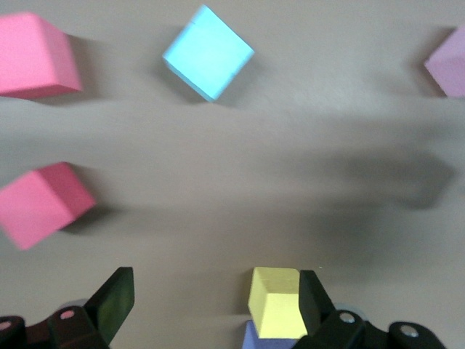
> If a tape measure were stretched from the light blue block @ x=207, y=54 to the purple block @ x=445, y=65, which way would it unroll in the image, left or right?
right
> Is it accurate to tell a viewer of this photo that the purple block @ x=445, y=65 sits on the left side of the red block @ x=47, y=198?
no
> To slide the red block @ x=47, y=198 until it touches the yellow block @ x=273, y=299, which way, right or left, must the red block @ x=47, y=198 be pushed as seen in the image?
right
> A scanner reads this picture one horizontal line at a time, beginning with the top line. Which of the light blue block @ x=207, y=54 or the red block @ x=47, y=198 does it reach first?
the light blue block
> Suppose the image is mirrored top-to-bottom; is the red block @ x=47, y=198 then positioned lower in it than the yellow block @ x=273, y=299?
yes
